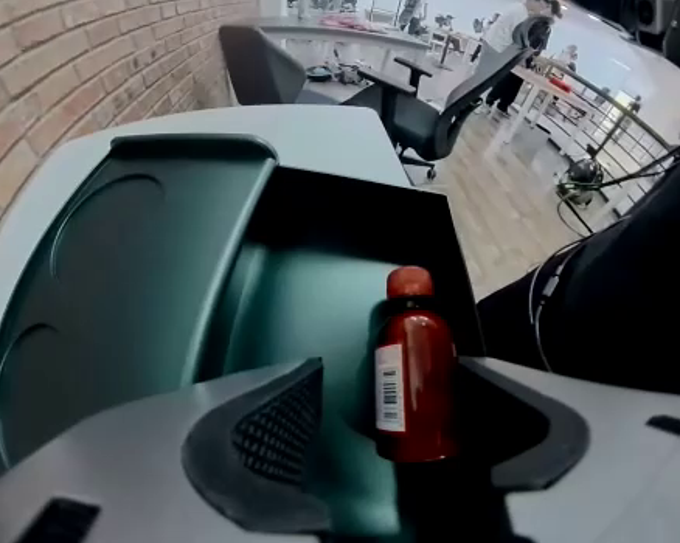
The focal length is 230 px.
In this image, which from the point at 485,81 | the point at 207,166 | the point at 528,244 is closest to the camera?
the point at 207,166

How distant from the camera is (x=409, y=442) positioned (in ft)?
0.272

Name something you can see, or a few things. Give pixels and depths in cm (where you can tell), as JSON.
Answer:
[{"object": "small bottle", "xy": [412, 376], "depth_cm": 9.1}, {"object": "box", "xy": [128, 266]}]

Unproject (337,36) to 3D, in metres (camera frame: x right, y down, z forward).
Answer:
(-0.084, -1.279, 0.937)

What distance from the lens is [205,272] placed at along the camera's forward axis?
0.342 feet

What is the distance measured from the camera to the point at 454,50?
2.506m

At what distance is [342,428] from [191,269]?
0.121 meters

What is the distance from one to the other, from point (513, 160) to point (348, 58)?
2.387 metres

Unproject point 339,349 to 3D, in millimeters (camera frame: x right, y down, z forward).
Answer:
(-1, 52, 156)

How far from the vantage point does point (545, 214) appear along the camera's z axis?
1.340m

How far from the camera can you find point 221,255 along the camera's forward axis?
4.27 inches

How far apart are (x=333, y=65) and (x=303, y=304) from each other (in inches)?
132.76

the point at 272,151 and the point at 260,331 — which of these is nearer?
the point at 272,151

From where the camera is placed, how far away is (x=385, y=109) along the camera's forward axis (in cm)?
82.0

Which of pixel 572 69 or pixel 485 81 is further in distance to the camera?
pixel 572 69

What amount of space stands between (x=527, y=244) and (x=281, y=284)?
5.237ft

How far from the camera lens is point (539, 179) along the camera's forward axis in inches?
61.88

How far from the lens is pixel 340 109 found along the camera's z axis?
12.54 inches
